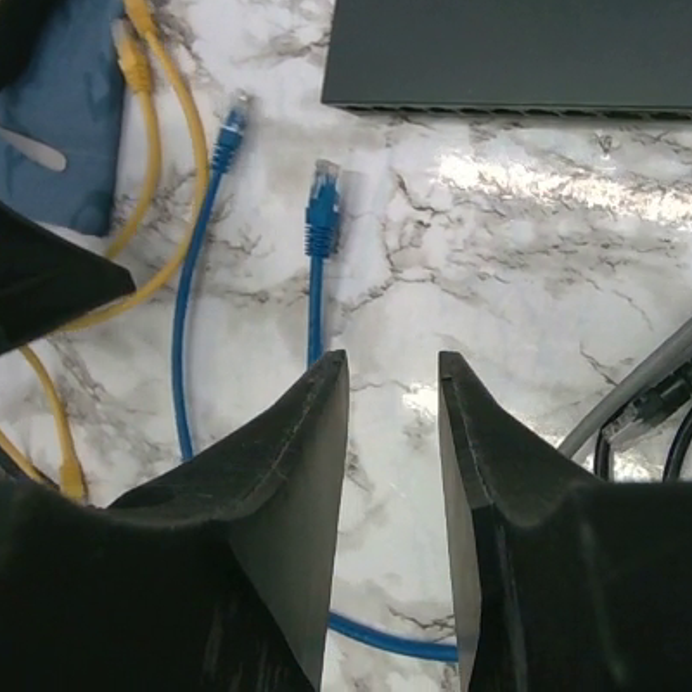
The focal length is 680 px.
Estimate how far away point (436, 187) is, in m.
0.290
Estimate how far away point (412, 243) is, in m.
0.296
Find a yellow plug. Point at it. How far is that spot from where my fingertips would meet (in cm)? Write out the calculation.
Where the fingertips would meet: pixel (390, 370), depth: about 14.9 cm
Yellow plug: pixel (134, 64), depth: about 39.6 cm
Ahead = object depth - fingertip depth = 39.6 - 14.9 = 24.7 cm
Right of the fingertips: about -16.1 cm
Down from the fingertips: about -14.6 cm
Straight-line distance = sqrt(ahead^2 + right^2 + down^2) = sqrt(24.7^2 + (-16.1)^2 + (-14.6)^2) = 32.9 cm
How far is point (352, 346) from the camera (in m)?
0.312
